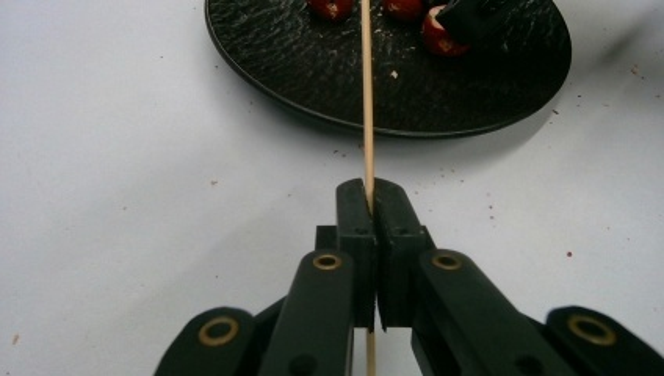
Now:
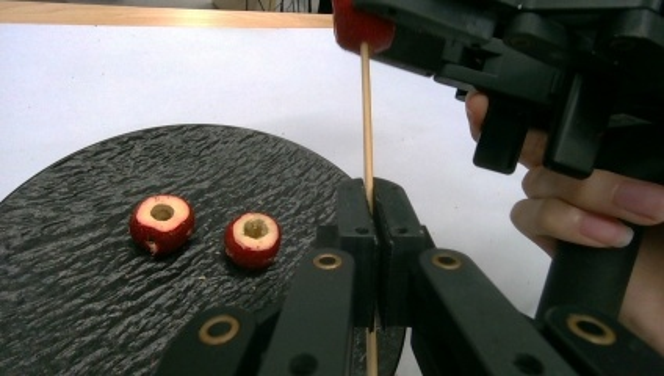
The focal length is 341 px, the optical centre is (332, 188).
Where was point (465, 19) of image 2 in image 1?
moved
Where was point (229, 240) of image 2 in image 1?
out of view
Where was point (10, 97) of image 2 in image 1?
out of view
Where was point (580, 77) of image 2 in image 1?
out of view
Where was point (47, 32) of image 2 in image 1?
out of view
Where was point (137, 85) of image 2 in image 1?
out of view
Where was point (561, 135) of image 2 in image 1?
out of view
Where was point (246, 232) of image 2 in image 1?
out of view
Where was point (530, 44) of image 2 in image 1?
moved
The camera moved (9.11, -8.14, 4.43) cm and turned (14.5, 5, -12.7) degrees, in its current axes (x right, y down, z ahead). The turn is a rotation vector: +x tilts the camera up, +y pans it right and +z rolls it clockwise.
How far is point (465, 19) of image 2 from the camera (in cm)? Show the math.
Match in image 1: it moved, so can't triangulate
Estimated depth ≈ 9.5 cm
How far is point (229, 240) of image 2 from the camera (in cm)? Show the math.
Match in image 1: out of view, so can't triangulate
Estimated depth ≈ 18.0 cm
